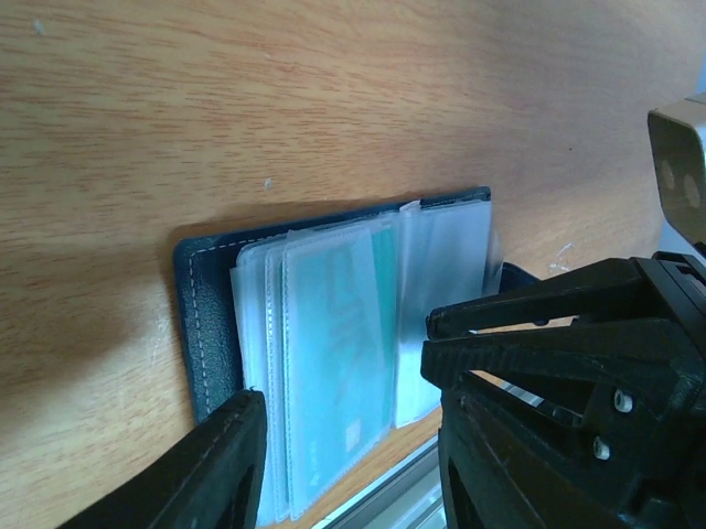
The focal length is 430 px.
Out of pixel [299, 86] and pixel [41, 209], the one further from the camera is pixel [299, 86].
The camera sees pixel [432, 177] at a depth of 18.2 cm.
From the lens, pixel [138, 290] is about 10.6 cm away.
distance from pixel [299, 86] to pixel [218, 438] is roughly 9.8 cm
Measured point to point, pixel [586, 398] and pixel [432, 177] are 10.3 cm apart.
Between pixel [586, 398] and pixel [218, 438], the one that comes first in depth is pixel [218, 438].
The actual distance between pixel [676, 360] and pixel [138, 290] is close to 14.1 cm.
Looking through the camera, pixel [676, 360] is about 11.4 cm away.
